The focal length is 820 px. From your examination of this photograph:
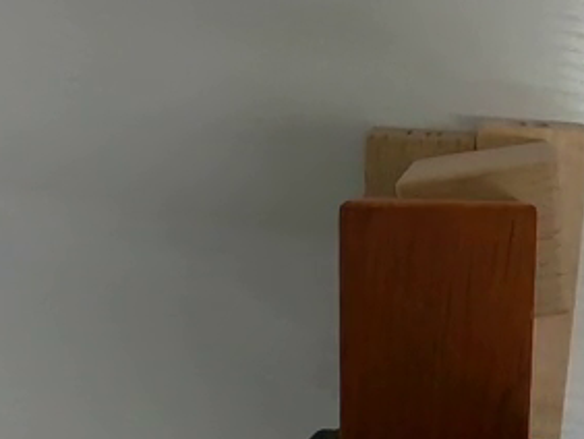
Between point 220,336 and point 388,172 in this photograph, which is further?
point 220,336

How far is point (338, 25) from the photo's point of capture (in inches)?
7.50

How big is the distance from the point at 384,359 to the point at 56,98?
4.81 inches

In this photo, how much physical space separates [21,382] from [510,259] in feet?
0.526

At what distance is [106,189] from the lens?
21.4 cm

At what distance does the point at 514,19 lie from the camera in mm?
180

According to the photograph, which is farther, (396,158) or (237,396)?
(237,396)

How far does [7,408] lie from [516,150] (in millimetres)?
158

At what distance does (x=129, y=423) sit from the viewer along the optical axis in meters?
0.227

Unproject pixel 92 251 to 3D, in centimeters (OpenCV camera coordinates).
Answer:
(-4.9, 0.9, 21.8)

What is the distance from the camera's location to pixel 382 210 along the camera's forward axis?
12.2 centimetres

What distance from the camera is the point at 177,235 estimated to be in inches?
8.33

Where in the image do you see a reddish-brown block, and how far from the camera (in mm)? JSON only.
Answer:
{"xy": [435, 382], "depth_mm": 121}

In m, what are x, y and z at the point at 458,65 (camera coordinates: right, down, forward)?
(0.037, -0.034, 0.185)

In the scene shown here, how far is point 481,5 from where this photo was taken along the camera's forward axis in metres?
0.181

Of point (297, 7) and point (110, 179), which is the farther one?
point (110, 179)

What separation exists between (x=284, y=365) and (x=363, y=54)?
0.261 feet

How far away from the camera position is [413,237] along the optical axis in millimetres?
121
